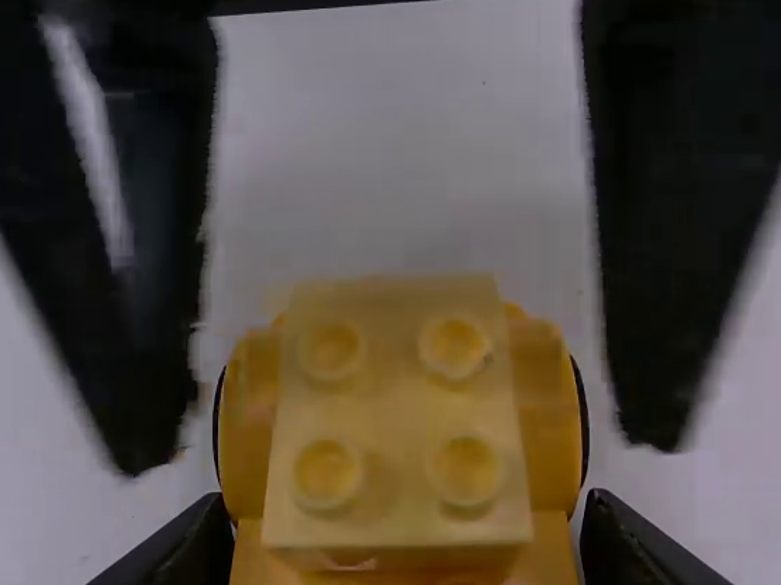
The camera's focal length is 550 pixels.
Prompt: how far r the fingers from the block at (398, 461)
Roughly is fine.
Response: It measures 3 centimetres.

